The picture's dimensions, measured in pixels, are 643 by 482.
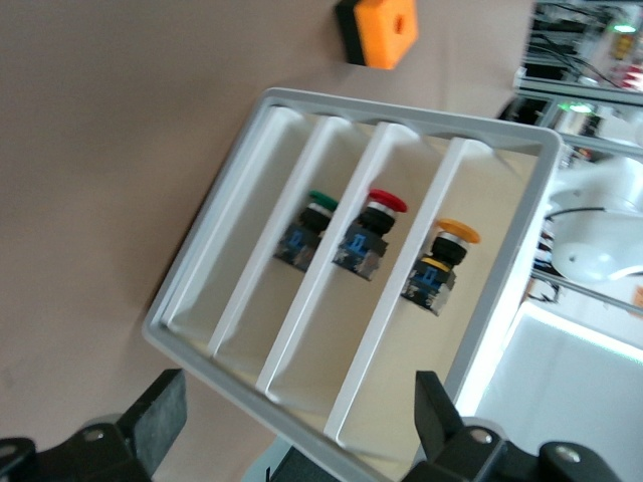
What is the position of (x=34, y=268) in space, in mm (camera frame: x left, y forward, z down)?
(222, 295, 18)

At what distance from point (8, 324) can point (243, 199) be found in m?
0.223

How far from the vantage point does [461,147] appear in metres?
0.305

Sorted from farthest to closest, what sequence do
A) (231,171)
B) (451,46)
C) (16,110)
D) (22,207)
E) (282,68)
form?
(451,46) > (282,68) > (231,171) > (22,207) > (16,110)

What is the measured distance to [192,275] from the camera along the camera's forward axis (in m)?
0.389

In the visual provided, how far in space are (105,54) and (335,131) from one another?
0.657 feet

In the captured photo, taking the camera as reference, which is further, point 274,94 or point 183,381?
point 274,94

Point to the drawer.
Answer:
[482, 291]

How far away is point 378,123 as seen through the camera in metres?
0.356

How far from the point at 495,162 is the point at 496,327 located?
131mm

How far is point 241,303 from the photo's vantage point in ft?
1.184

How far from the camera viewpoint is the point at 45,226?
29.0 centimetres

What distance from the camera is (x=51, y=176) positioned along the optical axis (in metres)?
0.282

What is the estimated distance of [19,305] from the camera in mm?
295

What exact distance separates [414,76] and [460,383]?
57.1 centimetres

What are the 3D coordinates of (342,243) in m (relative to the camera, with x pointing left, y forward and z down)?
(-0.015, 0.344, -0.002)

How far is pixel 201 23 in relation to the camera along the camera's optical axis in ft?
1.088

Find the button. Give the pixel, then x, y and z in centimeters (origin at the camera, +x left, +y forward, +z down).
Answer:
(444, 260), at (-9.9, 32.0, 1.3)

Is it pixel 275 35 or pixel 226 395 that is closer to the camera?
pixel 226 395
